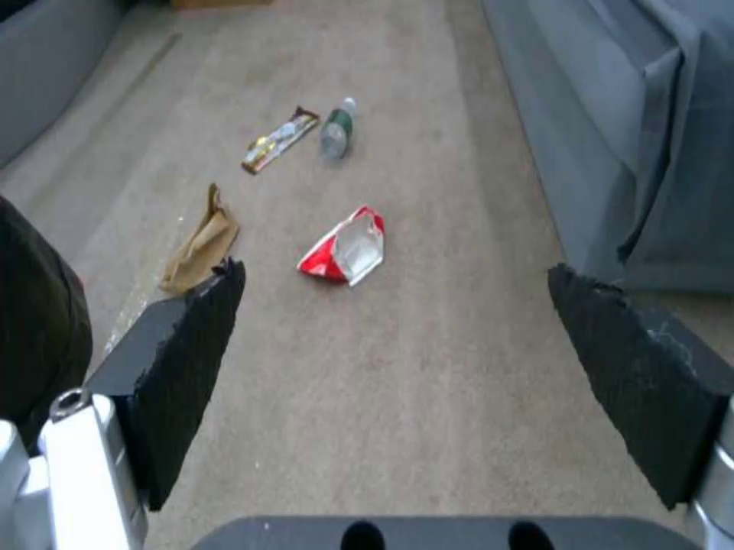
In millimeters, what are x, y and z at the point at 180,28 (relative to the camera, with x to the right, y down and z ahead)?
(-698, -691, 1369)

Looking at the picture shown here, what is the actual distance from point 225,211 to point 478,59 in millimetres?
783

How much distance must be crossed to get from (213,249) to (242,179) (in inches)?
7.72

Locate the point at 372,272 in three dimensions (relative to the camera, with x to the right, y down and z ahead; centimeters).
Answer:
(0.7, -0.5, 63.2)

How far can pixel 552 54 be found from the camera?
2.073ft

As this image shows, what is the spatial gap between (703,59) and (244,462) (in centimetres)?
58.2

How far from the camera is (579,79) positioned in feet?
1.752

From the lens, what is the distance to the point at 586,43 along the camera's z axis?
50.9 centimetres

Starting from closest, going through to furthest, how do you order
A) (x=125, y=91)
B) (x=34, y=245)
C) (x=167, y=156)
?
(x=34, y=245)
(x=167, y=156)
(x=125, y=91)

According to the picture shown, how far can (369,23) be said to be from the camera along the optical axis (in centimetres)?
127.0

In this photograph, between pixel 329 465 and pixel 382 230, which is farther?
pixel 382 230

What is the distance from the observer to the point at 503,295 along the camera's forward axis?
0.585 metres

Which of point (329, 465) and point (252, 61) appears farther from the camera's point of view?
point (252, 61)

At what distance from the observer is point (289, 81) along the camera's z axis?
1.064 m

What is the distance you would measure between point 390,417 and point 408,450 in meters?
0.041

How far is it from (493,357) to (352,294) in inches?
8.96

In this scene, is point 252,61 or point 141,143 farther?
point 252,61

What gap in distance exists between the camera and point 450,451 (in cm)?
45.7

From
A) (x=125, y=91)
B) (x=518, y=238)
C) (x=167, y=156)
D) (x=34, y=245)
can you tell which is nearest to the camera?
(x=34, y=245)

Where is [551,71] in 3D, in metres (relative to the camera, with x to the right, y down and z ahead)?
(0.319, -0.268, 0.643)

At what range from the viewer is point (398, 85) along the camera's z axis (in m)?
1.002

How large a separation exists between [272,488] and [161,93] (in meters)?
0.991

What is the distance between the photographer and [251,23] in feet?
4.413
